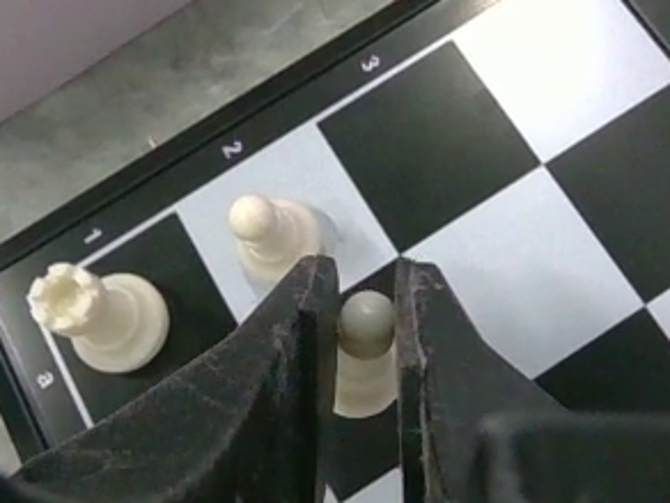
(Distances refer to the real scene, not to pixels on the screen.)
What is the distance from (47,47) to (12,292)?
0.05m

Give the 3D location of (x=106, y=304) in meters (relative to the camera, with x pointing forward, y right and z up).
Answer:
(0.172, -0.038, -0.008)

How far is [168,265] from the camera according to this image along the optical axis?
19.3 centimetres

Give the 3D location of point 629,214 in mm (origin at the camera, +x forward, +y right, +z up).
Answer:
(178, 54, 7)

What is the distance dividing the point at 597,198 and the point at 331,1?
0.08m

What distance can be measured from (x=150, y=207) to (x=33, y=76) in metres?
0.05

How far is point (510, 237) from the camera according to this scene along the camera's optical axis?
0.18 meters

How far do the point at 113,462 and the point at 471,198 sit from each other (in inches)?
4.49

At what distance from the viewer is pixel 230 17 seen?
0.729 ft

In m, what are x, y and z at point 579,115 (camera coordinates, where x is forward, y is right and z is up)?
(0.184, 0.046, 0.026)

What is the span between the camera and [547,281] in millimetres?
178

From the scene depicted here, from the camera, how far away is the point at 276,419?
0.320ft

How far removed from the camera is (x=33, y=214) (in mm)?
219

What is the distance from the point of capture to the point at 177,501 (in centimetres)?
6.6

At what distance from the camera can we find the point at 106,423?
9.6cm

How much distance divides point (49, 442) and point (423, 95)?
0.10m

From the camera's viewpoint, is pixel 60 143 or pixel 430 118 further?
pixel 60 143

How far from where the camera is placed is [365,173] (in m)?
0.19

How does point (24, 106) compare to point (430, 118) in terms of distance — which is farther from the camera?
point (24, 106)

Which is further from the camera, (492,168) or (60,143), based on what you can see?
(60,143)
